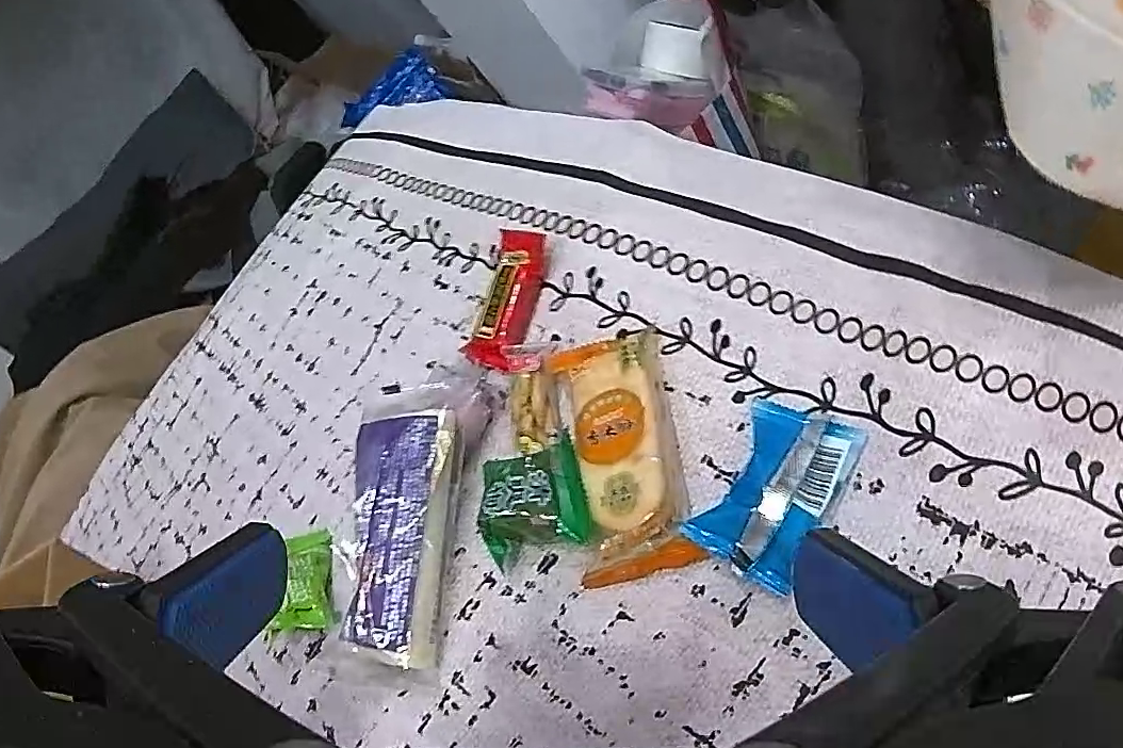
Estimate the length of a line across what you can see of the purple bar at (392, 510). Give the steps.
Physical span ≈ 4.5 cm
Edge pixels: (353, 503), (456, 523)
Span in pixels = √((456 − 353)² + (523 − 503)²) = 105 px
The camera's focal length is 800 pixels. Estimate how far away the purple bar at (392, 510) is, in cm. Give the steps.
Depth = focal length × physical span ÷ span in pixels = 800 × 4.5 ÷ 105 = 34.3 cm
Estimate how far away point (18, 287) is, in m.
1.682
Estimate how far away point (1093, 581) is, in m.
0.188
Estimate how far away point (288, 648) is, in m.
0.364
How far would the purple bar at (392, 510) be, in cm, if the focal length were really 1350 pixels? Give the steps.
Depth = focal length × physical span ÷ span in pixels = 1350 × 4.5 ÷ 105 = 57.9 cm
